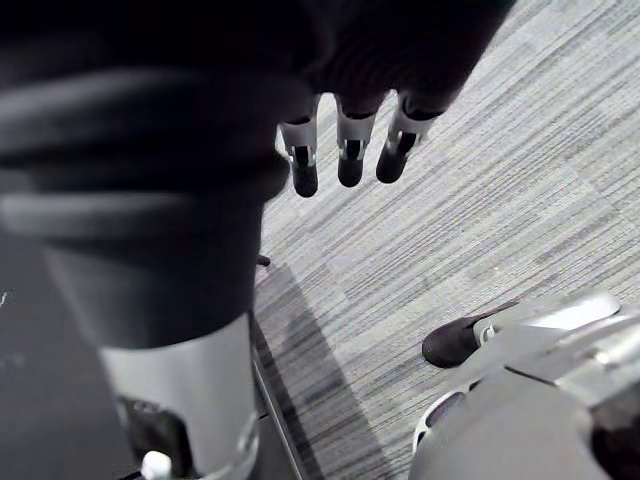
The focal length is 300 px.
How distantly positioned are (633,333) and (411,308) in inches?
18.99

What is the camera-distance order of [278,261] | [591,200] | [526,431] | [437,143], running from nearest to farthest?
[526,431] → [591,200] → [437,143] → [278,261]

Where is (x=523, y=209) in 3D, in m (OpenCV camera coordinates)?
(0.400, -0.079, 0.569)

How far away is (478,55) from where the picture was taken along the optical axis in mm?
72

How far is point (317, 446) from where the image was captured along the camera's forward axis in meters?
0.660

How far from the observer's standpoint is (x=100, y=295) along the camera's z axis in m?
0.060

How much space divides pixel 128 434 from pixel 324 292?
65.2 cm

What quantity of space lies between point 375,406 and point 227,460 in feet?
2.038

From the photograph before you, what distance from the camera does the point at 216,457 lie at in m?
0.080

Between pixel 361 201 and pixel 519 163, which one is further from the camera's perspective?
pixel 361 201

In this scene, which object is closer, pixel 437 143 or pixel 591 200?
pixel 591 200

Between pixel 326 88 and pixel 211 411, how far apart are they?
0.274 feet

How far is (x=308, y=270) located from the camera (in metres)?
0.751

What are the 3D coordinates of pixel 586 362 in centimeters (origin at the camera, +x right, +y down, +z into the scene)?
(13.7, 5.5, 14.8)

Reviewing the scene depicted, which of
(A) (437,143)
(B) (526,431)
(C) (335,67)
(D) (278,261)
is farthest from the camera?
(D) (278,261)

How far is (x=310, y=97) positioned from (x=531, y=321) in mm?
347

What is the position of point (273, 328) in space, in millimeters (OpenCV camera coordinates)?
(-95, 195, 770)

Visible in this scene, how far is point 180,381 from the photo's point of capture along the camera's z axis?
0.070 meters

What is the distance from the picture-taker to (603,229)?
0.514 metres

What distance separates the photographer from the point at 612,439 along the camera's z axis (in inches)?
4.44

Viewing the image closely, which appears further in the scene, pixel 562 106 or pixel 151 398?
pixel 562 106

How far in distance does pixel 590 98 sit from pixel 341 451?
2.735 ft

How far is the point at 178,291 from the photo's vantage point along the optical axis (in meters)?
0.062
